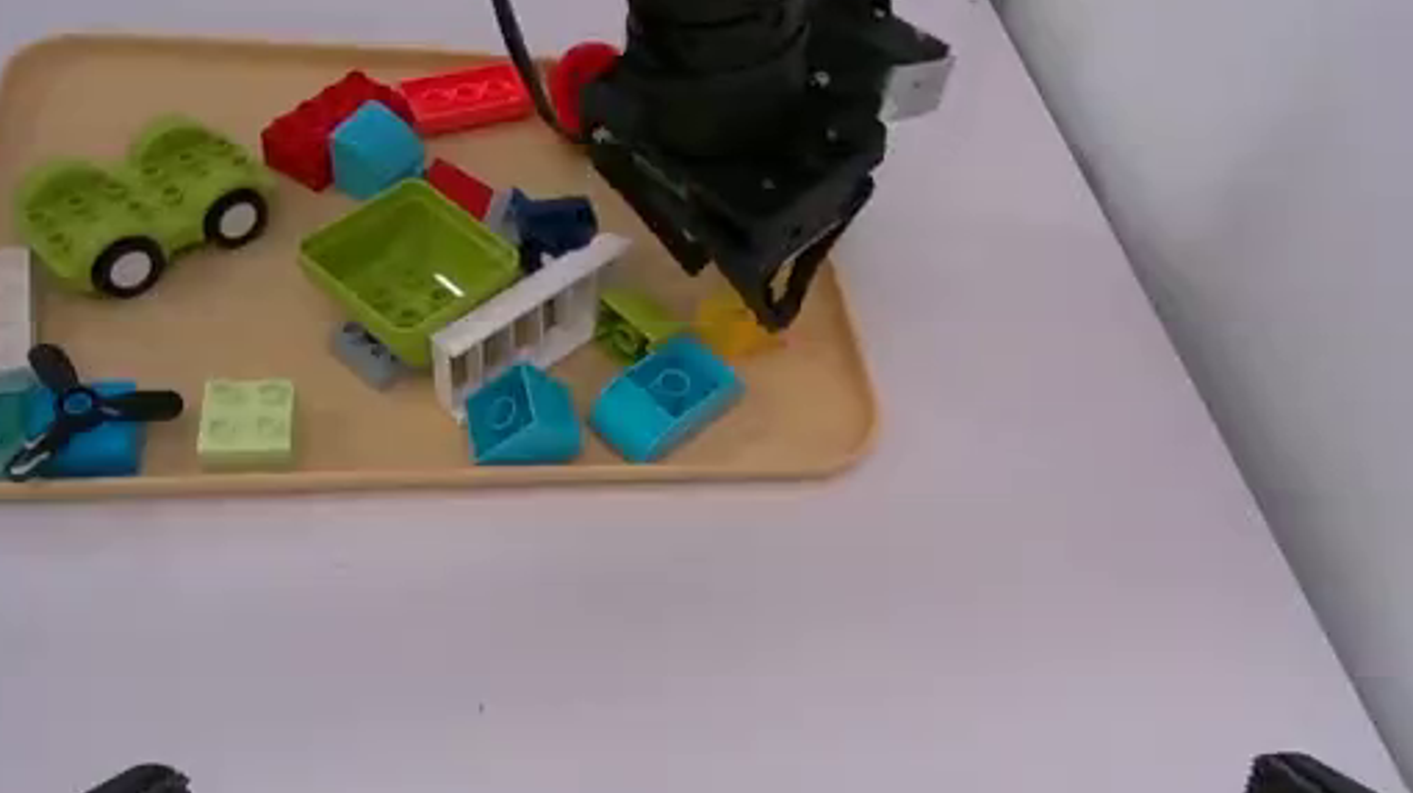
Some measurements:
<question>Estimate the width of the green block at pixel (x=247, y=417): is it below 18 mm?</question>
<answer>No</answer>
<question>which way should the wooden tray at pixel (x=234, y=314) move sideways to be horizontally centered in the image? one word please.</question>
<answer>Right</answer>
<question>How should the wooden tray at pixel (x=234, y=314) be displaced, using the camera's left/right, up/down and forward/back directions, so that it sits where the green block at pixel (x=247, y=417) is? Use millimeters.</question>
<answer>Right 28 mm, down 43 mm, back 51 mm</answer>
